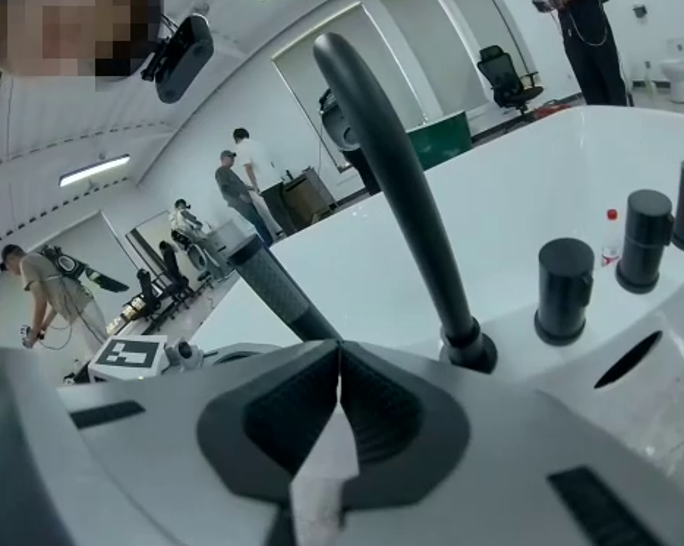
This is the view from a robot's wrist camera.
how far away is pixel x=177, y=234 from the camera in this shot roughly 298.9 centimeters
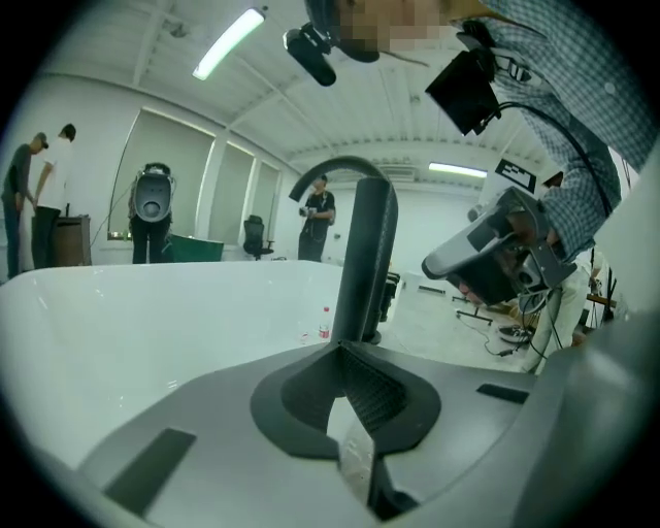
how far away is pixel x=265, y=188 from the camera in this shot roughly 341.7 centimeters
